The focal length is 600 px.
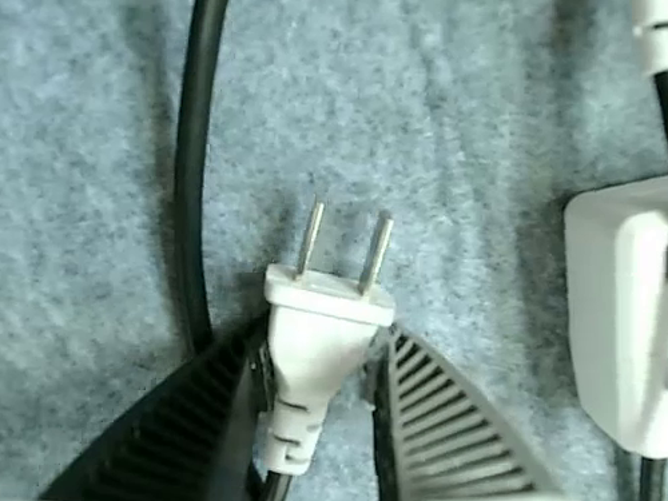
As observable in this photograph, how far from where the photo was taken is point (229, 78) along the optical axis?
0.123m

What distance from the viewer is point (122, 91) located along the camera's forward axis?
0.121 meters

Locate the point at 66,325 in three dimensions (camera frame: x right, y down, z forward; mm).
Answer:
(-60, 17, 134)

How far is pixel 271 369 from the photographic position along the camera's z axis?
0.391 ft

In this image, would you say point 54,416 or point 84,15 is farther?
point 54,416

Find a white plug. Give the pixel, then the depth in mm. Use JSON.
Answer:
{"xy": [325, 299], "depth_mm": 112}

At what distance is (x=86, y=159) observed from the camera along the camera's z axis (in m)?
0.124

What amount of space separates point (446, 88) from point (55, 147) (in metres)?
0.082

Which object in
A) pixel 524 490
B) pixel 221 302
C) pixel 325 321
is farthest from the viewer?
pixel 221 302

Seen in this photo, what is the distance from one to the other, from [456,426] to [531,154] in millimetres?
67

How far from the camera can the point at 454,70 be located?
0.127 m

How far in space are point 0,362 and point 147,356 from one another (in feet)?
0.108

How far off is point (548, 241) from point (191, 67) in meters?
0.087

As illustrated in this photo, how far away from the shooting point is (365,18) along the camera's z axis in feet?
0.401

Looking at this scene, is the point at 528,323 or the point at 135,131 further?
the point at 528,323

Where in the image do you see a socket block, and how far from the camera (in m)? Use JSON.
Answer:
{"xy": [637, 318], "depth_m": 0.123}

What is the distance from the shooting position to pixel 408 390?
0.104m

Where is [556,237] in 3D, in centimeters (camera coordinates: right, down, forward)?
(5.1, -0.3, 14.0)

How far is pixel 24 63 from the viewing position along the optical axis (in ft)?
0.387
